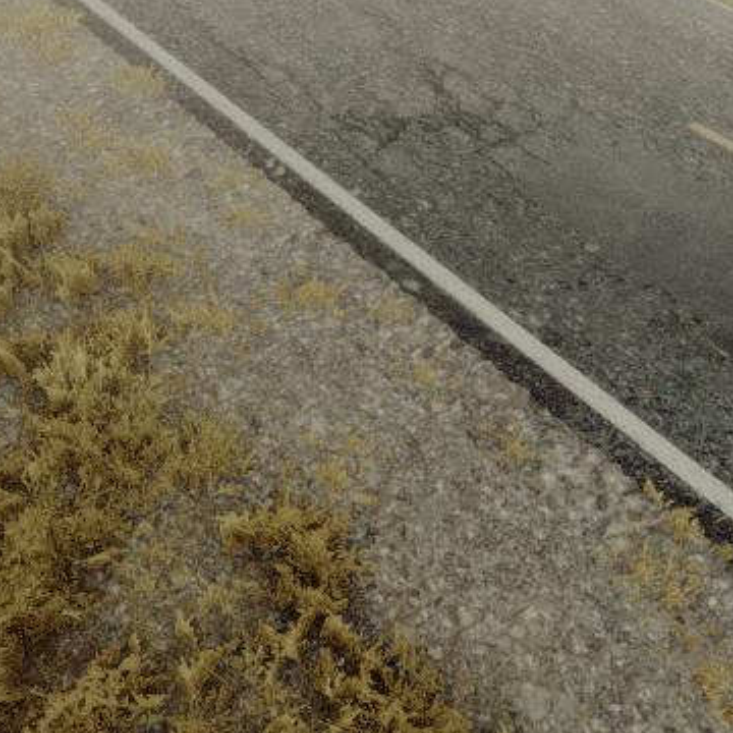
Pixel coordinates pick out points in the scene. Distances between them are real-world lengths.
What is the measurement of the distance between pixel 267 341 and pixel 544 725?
2.85 meters

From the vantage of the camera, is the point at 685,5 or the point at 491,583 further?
the point at 685,5

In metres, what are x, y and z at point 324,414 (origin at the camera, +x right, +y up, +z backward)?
(-0.28, -0.32, -4.22)

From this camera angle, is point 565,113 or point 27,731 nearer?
point 27,731

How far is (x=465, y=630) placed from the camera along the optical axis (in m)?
3.45

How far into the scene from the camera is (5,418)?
3802 millimetres

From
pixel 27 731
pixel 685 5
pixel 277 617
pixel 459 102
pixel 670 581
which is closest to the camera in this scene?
pixel 27 731

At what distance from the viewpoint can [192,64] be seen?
21.2 feet

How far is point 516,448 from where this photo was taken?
166 inches

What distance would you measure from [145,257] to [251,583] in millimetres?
2515

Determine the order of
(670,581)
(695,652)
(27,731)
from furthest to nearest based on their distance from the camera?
(670,581), (695,652), (27,731)

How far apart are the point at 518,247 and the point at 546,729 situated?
3.47 metres

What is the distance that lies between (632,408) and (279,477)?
2384 millimetres

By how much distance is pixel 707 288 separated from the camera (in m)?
5.30

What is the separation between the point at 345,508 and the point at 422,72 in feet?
16.1

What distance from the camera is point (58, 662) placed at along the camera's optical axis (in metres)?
3.02

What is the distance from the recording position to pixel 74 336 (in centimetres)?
428

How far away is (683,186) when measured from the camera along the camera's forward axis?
242 inches

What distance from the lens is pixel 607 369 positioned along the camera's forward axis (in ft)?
15.3

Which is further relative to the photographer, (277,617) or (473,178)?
(473,178)

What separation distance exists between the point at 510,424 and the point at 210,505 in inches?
79.9

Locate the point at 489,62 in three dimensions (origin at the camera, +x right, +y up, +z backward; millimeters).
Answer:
(1253, 3154, -7167)

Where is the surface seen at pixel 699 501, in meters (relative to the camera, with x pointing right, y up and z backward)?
(2.01, -0.84, -4.11)
